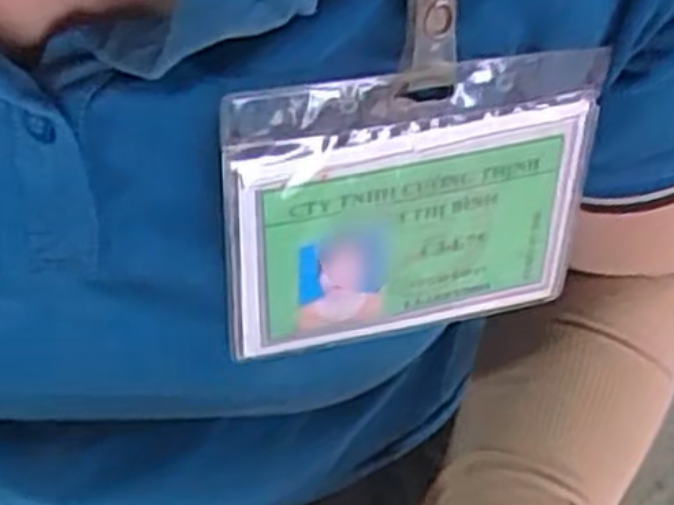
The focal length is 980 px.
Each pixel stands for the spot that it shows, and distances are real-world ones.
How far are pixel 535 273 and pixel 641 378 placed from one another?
9.1 centimetres

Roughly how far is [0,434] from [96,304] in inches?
4.27

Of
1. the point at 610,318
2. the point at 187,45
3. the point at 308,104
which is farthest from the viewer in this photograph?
the point at 610,318

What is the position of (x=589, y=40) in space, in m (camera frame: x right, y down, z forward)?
(0.063, -0.053, 0.245)

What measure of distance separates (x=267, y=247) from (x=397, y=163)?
3.9 cm

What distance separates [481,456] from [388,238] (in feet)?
0.315

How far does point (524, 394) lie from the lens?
0.342 m

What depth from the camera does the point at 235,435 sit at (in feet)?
1.170

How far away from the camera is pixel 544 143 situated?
0.855 ft

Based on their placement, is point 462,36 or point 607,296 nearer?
point 462,36

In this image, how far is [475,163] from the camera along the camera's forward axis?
0.256 m

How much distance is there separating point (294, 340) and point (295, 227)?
0.038m

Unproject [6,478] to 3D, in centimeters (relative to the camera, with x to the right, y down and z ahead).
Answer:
(-12.3, 8.4, 36.5)

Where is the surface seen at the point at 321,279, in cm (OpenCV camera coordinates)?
(-0.4, 0.7, 26.3)

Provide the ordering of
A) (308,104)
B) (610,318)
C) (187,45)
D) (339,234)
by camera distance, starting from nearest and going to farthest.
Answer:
(187,45) < (308,104) < (339,234) < (610,318)

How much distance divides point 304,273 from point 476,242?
49mm

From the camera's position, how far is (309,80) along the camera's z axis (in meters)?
0.233

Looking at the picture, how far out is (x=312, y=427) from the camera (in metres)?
0.374

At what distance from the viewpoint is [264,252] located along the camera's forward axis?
0.251m

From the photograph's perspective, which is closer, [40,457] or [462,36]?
[462,36]

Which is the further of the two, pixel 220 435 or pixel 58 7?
pixel 220 435

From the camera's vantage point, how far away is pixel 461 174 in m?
0.256

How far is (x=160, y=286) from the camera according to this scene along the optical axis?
0.883 feet
